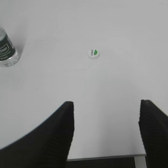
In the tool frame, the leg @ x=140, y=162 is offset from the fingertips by 6.4 cm to the right, 21.0 cm down and 13.2 cm forward.
